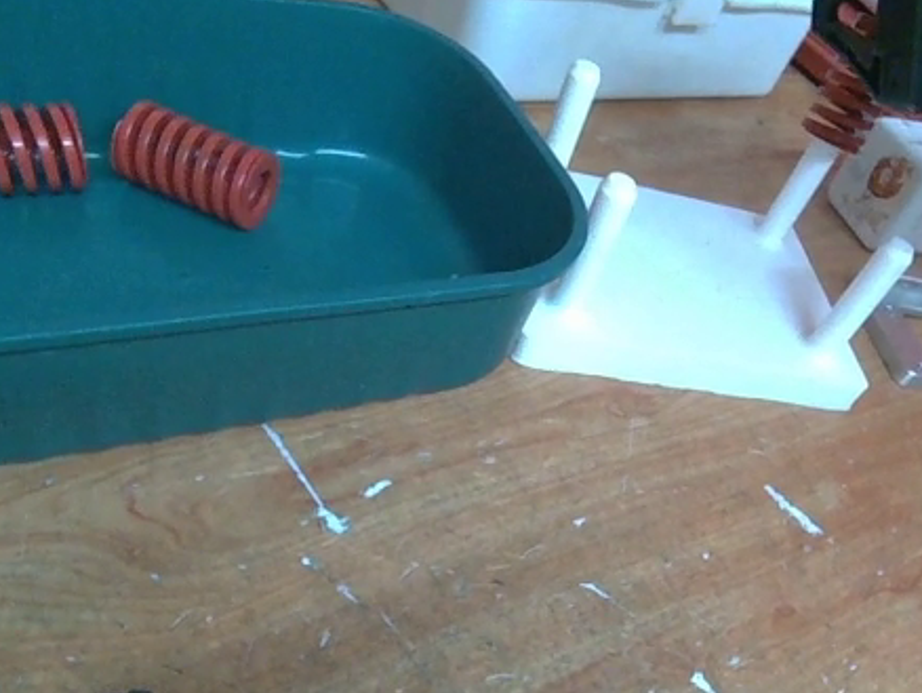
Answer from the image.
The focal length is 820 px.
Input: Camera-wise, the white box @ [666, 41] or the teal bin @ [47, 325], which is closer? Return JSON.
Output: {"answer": "teal bin"}
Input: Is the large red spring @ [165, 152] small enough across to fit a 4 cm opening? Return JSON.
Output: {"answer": true}
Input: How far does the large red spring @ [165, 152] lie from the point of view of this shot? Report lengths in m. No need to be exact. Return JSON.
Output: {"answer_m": 0.29}
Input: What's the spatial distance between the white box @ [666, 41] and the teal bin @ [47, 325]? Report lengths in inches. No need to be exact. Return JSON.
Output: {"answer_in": 15}
